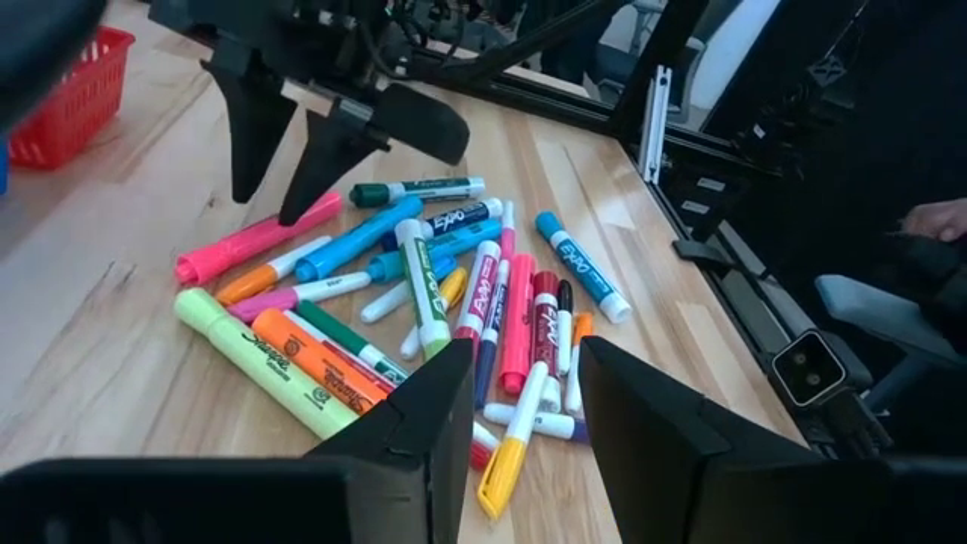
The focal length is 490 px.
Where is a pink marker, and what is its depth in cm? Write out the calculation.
Position in the image: (313, 292)
Edge pixels: (233, 315), (368, 274)
Apparent span = sqrt((368 - 233)^2 + (315 - 274)^2) = 141 px
Real span: about 8.1 cm
Depth = focal length * real span / apparent span = 490 * 8.1 / 141 = 28.1 cm
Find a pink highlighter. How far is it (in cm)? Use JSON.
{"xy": [203, 263], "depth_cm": 26.6}
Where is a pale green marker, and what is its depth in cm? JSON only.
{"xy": [425, 289], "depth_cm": 28.8}
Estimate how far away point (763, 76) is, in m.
2.568
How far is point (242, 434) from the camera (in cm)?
22.0
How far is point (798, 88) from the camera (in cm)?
70.7
